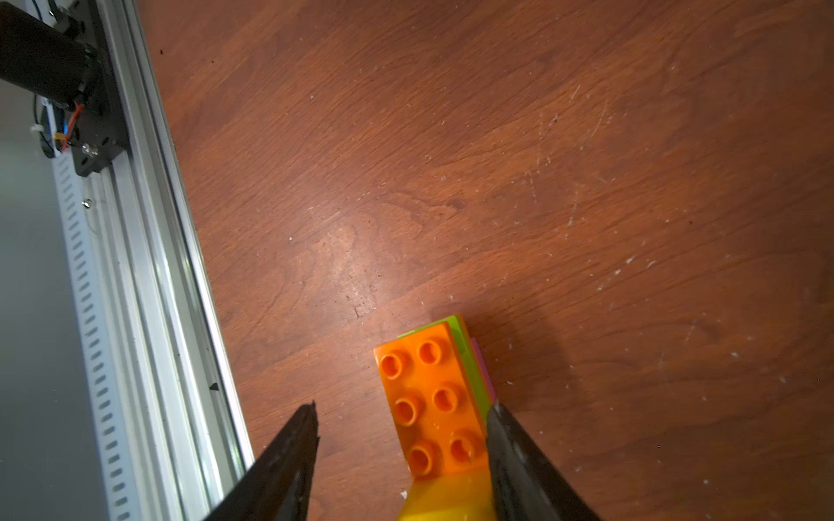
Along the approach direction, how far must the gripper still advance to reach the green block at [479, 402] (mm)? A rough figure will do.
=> Looks like 11 mm.
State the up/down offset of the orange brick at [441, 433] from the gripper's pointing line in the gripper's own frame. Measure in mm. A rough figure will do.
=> Around 11 mm down, I think.
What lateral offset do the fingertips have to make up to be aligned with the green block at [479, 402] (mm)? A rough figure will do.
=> Close to 27 mm to the right.
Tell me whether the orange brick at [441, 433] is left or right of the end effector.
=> Right.
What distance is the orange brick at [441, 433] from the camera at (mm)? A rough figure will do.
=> That's 104 mm.
